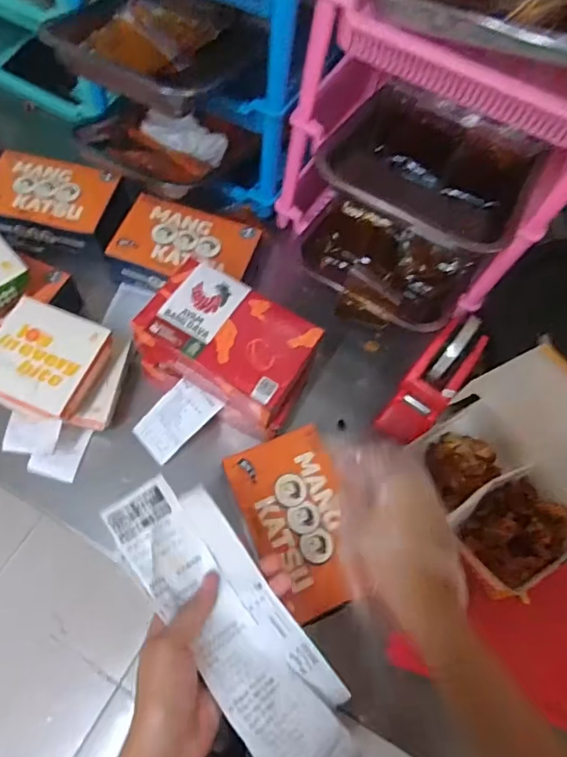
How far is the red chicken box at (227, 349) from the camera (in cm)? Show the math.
Endpoints: (144, 307), (299, 393)
Actual span ≈ 19.6 cm
Span in pixels = √((299 − 144)² + (393 − 307)²) = 177 px
Focal length ≈ 510 px
Depth = focal length × actual span / span in pixels = 510 × 19.6 / 177 = 56.5 cm
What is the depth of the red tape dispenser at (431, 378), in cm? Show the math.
Endpoints: (480, 319), (392, 439)
Actual span ≈ 17.4 cm
Span in pixels = √((480 − 392)² + (439 − 319)²) = 149 px
Depth = focal length × actual span / span in pixels = 510 × 17.4 / 149 = 59.6 cm
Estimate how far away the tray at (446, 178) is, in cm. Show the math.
Endpoints: (328, 137), (519, 221)
Actual span ≈ 24.3 cm
Span in pixels = √((519 − 328)² + (221 − 137)²) = 209 px
Depth = focal length × actual span / span in pixels = 510 × 24.3 / 209 = 59.3 cm
